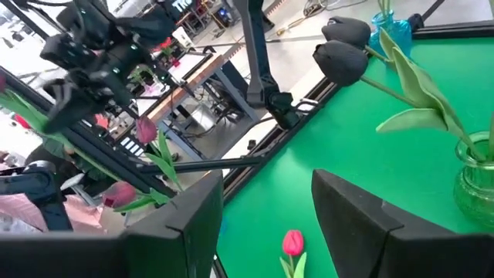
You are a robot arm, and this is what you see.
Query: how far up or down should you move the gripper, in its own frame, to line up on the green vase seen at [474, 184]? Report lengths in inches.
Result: 3.6 in down
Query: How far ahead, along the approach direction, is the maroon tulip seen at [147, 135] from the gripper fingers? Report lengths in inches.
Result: 12.1 in
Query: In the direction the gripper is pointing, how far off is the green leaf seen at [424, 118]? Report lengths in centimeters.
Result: 11.1 cm
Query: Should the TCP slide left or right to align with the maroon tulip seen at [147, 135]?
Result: Left
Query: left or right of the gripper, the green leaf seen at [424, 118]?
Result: Right
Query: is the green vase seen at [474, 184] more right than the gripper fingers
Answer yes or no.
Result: Yes
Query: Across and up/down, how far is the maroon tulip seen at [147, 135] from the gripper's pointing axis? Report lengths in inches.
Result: 7.1 in left, then 3.7 in down
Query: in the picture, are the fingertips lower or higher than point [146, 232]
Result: Higher
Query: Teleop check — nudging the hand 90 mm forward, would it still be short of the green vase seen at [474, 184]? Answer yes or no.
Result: Yes
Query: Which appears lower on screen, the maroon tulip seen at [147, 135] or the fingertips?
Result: The fingertips
